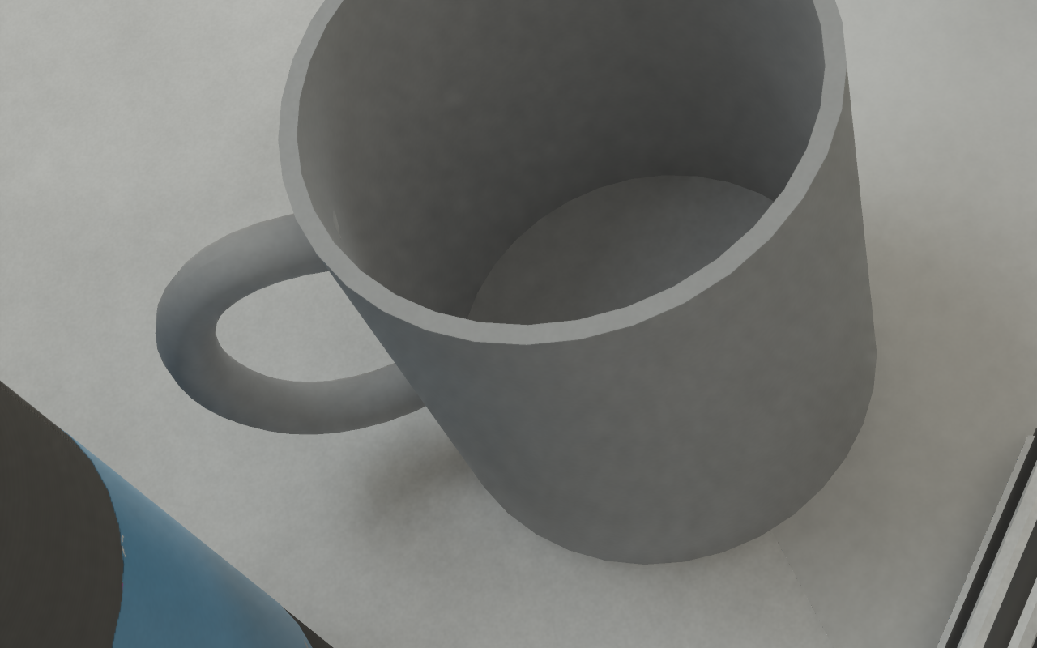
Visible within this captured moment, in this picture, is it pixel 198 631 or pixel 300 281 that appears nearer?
pixel 198 631

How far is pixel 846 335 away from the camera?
10.68 inches

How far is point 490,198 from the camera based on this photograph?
0.323 m

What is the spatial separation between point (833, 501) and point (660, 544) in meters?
0.034

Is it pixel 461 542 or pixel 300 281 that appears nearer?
pixel 461 542

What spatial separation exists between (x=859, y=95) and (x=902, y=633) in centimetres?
11.4

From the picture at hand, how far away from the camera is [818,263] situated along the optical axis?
0.241 metres

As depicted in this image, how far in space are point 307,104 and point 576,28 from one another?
0.203 feet

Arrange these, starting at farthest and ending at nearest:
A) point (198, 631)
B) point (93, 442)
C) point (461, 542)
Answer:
1. point (93, 442)
2. point (461, 542)
3. point (198, 631)

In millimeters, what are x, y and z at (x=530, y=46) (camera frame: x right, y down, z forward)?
(2, -50, 295)

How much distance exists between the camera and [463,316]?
33.1 centimetres

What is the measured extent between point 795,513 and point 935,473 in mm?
26

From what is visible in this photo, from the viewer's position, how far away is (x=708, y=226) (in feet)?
1.082

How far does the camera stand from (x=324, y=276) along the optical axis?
13.84 inches

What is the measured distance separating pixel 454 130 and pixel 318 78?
4.8 cm

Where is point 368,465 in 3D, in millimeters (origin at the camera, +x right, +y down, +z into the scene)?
(-30, 28, 329)

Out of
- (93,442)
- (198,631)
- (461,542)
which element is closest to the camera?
(198,631)

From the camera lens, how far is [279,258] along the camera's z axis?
0.255m

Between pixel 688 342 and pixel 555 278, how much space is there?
10.6cm

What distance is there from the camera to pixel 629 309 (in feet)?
0.725

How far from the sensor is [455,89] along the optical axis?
293mm

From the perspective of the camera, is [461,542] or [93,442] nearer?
[461,542]

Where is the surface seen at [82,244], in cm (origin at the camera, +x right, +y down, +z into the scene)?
(-9.9, -1.8, 37.1)
